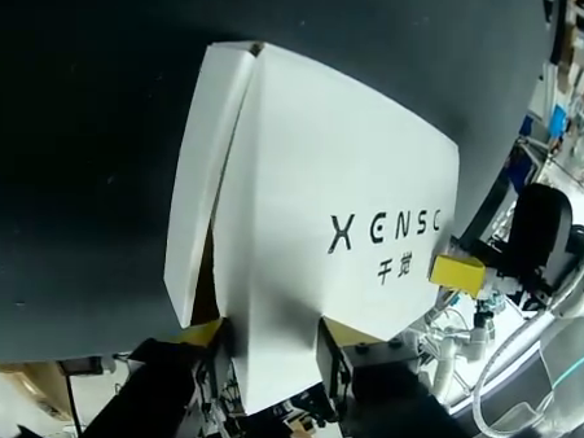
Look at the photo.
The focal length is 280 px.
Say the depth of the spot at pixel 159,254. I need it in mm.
Depth: 146 mm.
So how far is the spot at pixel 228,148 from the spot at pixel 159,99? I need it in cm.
Just about 4.6 cm.
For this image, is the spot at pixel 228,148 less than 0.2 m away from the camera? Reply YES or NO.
YES
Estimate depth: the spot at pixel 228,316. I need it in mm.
About 103 mm from the camera.
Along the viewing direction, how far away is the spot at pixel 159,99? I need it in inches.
The depth is 3.9 in.
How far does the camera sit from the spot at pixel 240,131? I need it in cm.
Maybe 8.2 cm.
